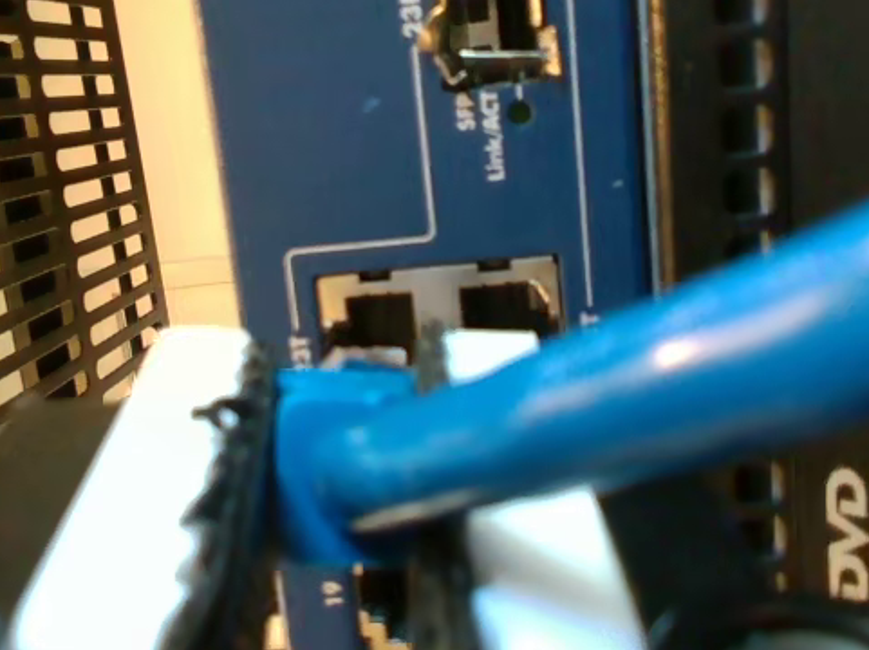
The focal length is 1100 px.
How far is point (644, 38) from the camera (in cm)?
10.4
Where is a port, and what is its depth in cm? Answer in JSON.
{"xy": [490, 35], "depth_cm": 11.0}
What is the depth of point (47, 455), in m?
0.084
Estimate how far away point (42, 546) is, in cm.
7.4
